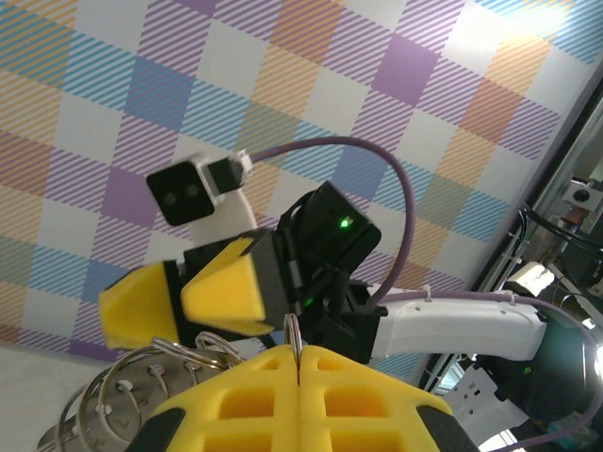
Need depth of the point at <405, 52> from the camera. I'd say 58.3 cm.
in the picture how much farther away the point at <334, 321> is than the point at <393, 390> 24.6 cm, approximately.
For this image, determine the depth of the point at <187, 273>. Estimated at 25.3 cm.
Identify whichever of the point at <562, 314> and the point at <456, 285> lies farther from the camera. The point at <456, 285> is further away.
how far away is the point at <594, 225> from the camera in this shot Maybe 64.5 cm.
